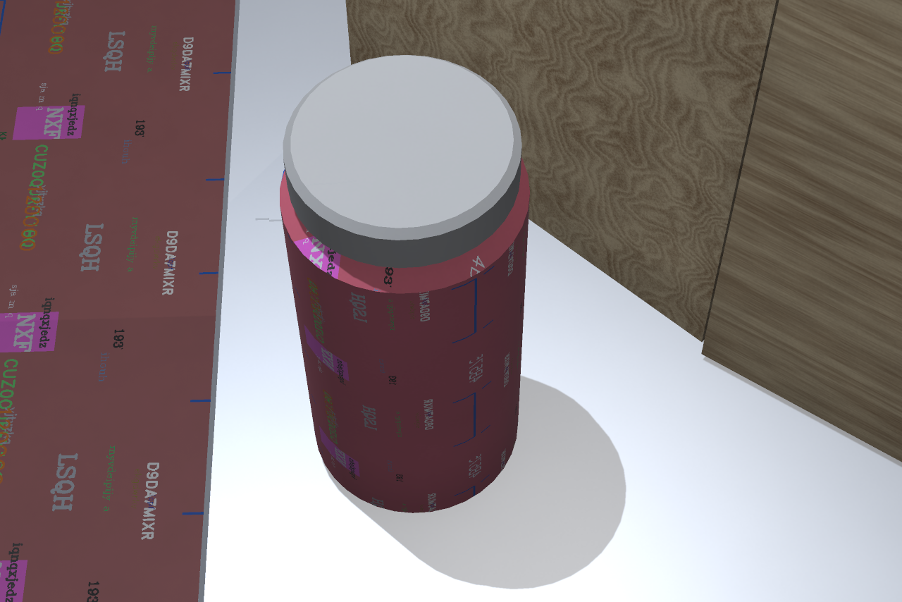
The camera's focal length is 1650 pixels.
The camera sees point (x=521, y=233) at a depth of 40.4 cm.
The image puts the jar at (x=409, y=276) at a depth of 39.1 cm.
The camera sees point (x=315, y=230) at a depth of 38.9 cm.
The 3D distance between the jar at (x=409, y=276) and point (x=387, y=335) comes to 2.3 cm.
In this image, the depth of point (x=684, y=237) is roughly 49.4 cm.
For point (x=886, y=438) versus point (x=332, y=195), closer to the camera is point (x=332, y=195).
